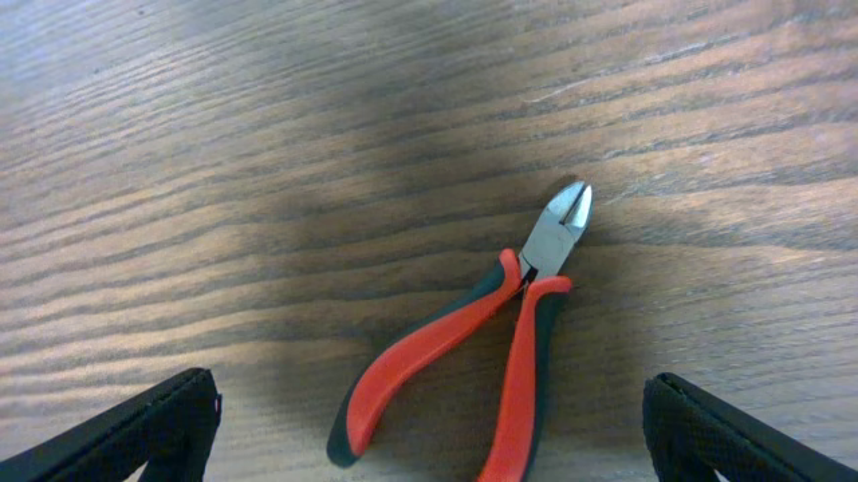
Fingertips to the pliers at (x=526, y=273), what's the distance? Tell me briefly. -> About 2.1 in.
